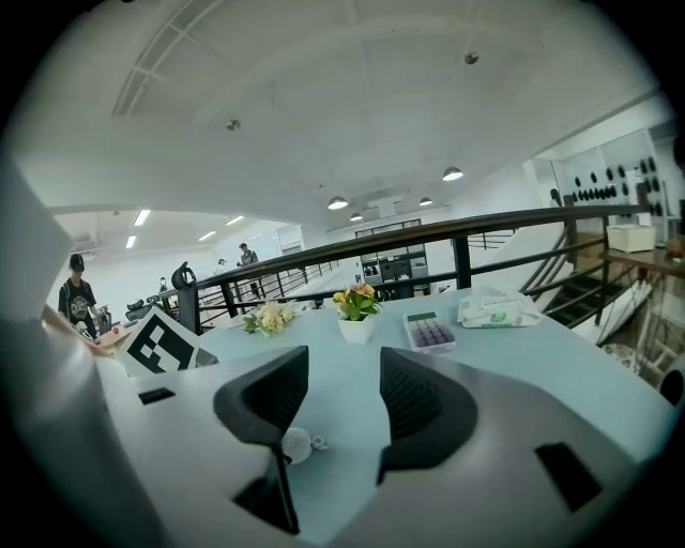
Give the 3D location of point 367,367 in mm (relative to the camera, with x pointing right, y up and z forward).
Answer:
(47, -187, 283)

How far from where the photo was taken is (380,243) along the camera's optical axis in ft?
2.172

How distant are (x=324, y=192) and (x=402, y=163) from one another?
2465 mm

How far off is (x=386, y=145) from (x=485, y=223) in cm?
396.8

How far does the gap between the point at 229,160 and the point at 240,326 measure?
3125mm

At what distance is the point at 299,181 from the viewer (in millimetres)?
3979

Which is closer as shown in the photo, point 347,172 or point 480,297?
point 480,297

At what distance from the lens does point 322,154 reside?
327.4 centimetres

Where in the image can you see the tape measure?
[297, 444]

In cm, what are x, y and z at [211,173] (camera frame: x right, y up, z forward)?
(-225.8, 165.7, 205.8)

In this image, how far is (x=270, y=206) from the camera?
12.645 feet

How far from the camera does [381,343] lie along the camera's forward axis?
351 mm

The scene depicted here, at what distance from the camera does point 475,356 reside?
223mm

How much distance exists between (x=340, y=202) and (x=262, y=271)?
3.595 meters

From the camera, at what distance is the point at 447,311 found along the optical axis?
404 millimetres

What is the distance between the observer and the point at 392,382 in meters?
0.082

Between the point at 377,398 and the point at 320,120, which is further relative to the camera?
the point at 320,120

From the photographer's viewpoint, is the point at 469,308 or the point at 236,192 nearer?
the point at 469,308
